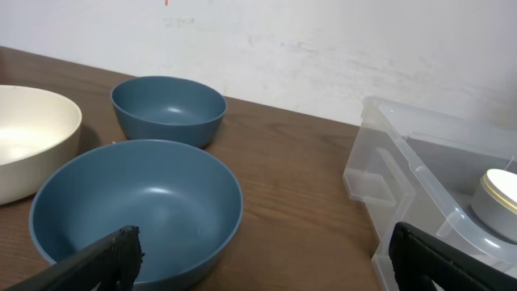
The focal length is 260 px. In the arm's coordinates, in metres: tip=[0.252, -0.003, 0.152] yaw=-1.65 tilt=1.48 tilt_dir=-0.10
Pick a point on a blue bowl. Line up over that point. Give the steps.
Blue bowl: at (170, 108)
Going straight down, the gripper lands: below the image
Gap right in the image ≈ -0.132 m
Gap up in the image ≈ 0.376 m
Image right, in the arm's axes = (cos(yaw), sin(yaw)) = (cos(-1.65), sin(-1.65)) = (-0.079, -0.997)
Image up, in the arm's axes = (-sin(yaw), cos(yaw)) = (0.997, -0.079)
Move = gap right × image right + gap up × image up = -0.132 × (-0.079, -0.997) + 0.376 × (0.997, -0.079) = (0.385, 0.102) m
Goal = tip + move = (0.252, -0.003) + (0.385, 0.102) = (0.637, 0.099) m
Length of the move = √(0.385² + 0.102²) = 0.398 m
Lined up already (within 0.02 m)? 0.398 ≥ 0.02, so no
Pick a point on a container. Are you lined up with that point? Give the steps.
Container: at (417, 170)
Going straight down, the gripper lands: below the image
Gap right in the image ≈ 0.159 m
Gap up in the image ≈ 0.133 m
Image right, in the arm's axes = (cos(yaw), sin(yaw)) = (cos(-1.65), sin(-1.65)) = (-0.079, -0.997)
Image up, in the arm's axes = (-sin(yaw), cos(yaw)) = (0.997, -0.079)
Move = gap right × image right + gap up × image up = 0.159 × (-0.079, -0.997) + 0.133 × (0.997, -0.079) = (0.120, -0.169) m
Goal = tip + move = (0.252, -0.003) + (0.120, -0.169) = (0.372, -0.172) m
Length of the move = √(0.120² + (-0.169)²) = 0.207 m
Lined up (within 0.02 m)? 0.207 ≥ 0.02, so no
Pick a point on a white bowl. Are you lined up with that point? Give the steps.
White bowl: at (40, 115)
Going straight down, the gripper lands: below the image
Gap right in the image ≈ -0.267 m
Gap up in the image ≈ 0.249 m
Image right, in the arm's axes = (cos(yaw), sin(yaw)) = (cos(-1.65), sin(-1.65)) = (-0.079, -0.997)
Image up, in the arm's axes = (-sin(yaw), cos(yaw)) = (0.997, -0.079)
Move = gap right × image right + gap up × image up = -0.267 × (-0.079, -0.997) + 0.249 × (0.997, -0.079) = (0.269, 0.247) m
Goal = tip + move = (0.252, -0.003) + (0.269, 0.247) = (0.521, 0.244) m
Length of the move = √(0.269² + 0.247²) = 0.365 m
Lined up (within 0.02 m)? 0.365 ≥ 0.02, so no
